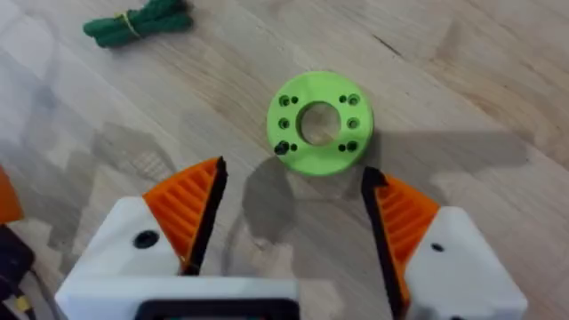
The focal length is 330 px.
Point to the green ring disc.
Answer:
(319, 124)

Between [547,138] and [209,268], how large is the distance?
0.31 m

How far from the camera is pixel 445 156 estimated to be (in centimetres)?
26.8

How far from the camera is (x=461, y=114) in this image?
26.6 cm

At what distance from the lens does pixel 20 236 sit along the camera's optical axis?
34.6cm

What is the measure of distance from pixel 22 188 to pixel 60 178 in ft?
0.16

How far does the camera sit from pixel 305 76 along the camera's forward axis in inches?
10.60

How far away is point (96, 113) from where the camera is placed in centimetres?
32.7

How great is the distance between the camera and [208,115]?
305 millimetres

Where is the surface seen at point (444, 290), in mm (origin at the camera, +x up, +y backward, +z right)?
(-55, -131, 63)

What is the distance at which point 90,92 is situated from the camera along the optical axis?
1.075 ft

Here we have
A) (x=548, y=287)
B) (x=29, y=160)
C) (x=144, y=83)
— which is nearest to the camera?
(x=548, y=287)

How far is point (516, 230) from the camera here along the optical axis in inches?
10.23

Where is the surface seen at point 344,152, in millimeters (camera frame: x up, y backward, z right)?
(2, -264, 45)

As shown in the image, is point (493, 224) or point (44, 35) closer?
point (493, 224)

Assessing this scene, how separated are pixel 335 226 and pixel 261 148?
96 mm

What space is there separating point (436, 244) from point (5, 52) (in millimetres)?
444

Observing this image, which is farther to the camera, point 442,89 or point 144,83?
point 144,83
